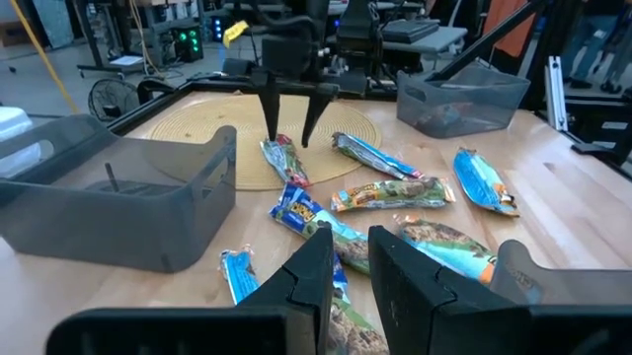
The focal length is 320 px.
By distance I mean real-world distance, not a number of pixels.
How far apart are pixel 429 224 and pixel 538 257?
101mm

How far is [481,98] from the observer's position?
0.501 m

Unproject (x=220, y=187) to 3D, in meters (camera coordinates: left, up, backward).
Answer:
(0.091, -0.007, -0.298)

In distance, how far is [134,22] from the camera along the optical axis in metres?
3.725

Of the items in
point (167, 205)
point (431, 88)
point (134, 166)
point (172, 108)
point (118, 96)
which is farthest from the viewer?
point (118, 96)

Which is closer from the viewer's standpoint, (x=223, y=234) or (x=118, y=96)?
(x=223, y=234)

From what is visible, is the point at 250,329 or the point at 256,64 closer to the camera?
the point at 250,329

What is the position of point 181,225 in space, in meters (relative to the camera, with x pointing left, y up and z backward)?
(0.104, -0.034, -0.242)

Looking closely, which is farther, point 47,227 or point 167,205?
point 47,227

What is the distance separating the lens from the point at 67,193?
8.76 inches

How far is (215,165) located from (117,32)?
4.387 m

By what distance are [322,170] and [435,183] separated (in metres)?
0.141

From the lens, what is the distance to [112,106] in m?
1.701

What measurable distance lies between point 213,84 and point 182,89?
0.225 feet

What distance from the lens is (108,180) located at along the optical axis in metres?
0.368

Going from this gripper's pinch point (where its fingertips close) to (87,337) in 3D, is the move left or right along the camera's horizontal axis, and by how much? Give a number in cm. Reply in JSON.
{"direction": "left", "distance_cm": 3.6}

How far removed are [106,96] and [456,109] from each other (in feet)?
6.131

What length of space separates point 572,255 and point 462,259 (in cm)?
12.0

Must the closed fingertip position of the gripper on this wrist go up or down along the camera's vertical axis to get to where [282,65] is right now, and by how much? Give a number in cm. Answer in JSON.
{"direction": "up", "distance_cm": 14.1}

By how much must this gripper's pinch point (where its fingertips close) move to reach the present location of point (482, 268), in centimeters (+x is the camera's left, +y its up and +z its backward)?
(-11.9, -5.0, -14.1)

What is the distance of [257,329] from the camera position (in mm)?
36

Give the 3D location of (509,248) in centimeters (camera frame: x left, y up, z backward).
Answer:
(-10.8, -3.9, -18.0)

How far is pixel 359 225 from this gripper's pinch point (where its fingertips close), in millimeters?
215

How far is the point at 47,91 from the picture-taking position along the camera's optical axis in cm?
324.4

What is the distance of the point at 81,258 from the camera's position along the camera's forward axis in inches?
10.48

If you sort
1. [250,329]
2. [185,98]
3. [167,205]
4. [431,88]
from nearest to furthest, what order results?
[250,329] → [167,205] → [431,88] → [185,98]

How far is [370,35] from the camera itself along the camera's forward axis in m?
0.601
